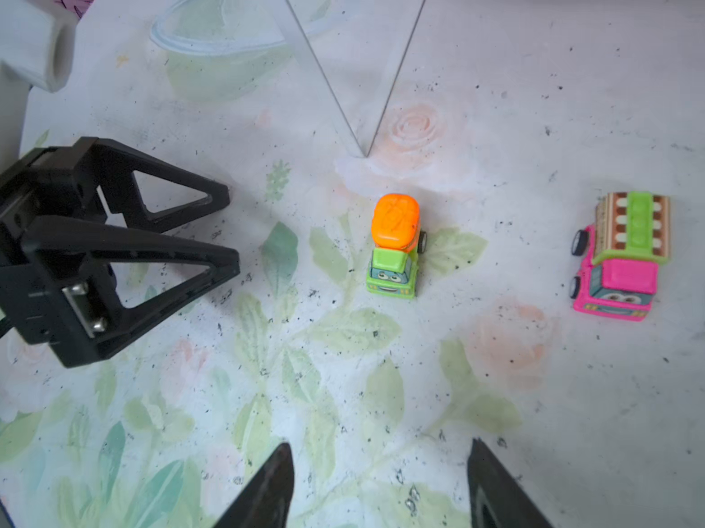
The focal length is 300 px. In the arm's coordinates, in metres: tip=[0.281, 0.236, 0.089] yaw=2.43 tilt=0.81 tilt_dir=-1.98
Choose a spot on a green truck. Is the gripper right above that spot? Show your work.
Green truck: at (393, 248)
Spot straight below the gripper: (420, 426)
Error right in the image ≈ -0.005 m
Error up in the image ≈ 0.085 m
Image right, in the arm's axes = (cos(yaw), sin(yaw)) = (cos(2.43), sin(2.43)) = (-0.757, 0.653)
Image up, in the arm's axes = (-sin(yaw), cos(yaw)) = (-0.653, -0.757)
Move = error right × image right + error up × image up = -0.005 × (-0.757, 0.653) + 0.085 × (-0.653, -0.757) = (-0.052, -0.068) m
New position = tip + move = (0.281, 0.236) + (-0.052, -0.068) = (0.229, 0.168) m
Distance to move = √((-0.052)² + (-0.068)²) = 0.086 m
Lined up (within 0.02 m)? 0.086 ≥ 0.02, so no
